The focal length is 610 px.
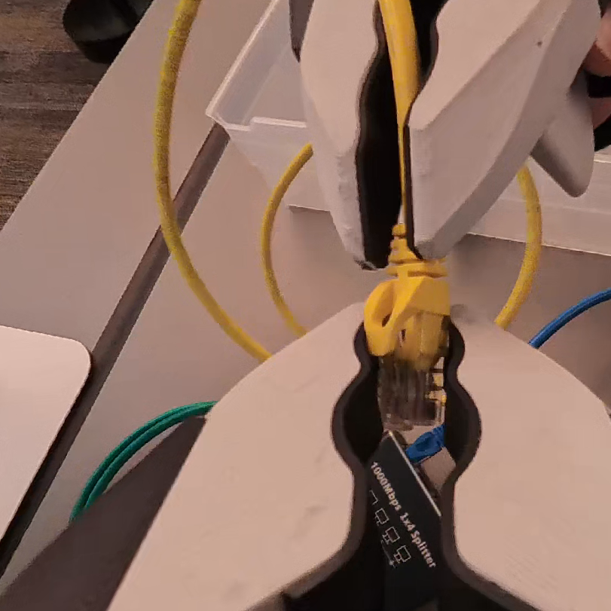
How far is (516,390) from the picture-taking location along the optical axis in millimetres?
94

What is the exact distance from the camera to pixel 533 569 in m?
0.07

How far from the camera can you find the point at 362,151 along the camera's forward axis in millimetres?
117

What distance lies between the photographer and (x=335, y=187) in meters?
0.12

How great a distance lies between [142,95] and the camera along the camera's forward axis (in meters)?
0.64

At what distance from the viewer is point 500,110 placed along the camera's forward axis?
103mm
